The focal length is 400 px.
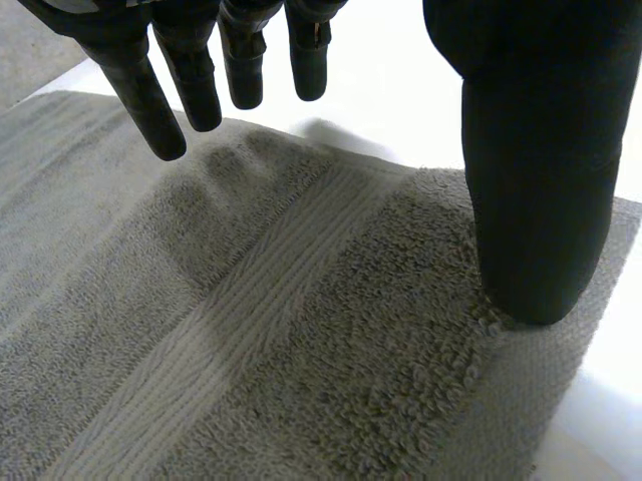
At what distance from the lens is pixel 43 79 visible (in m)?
0.61

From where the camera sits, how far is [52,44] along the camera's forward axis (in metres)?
0.60

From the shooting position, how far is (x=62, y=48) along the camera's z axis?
0.61 meters
